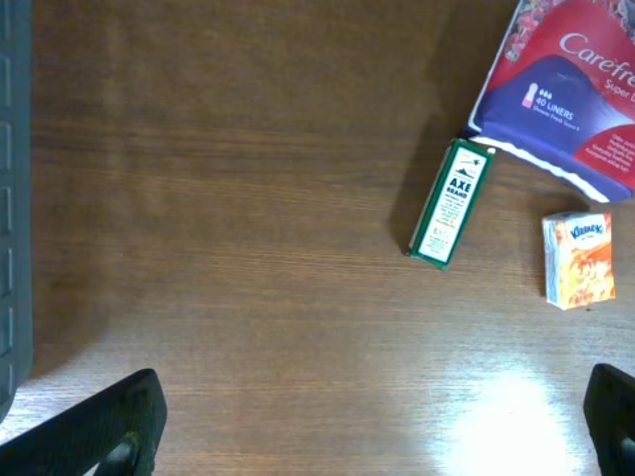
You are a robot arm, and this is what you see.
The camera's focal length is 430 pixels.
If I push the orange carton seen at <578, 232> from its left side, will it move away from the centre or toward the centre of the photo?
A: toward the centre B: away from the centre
B
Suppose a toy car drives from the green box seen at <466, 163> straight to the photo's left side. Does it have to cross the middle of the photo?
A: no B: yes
B
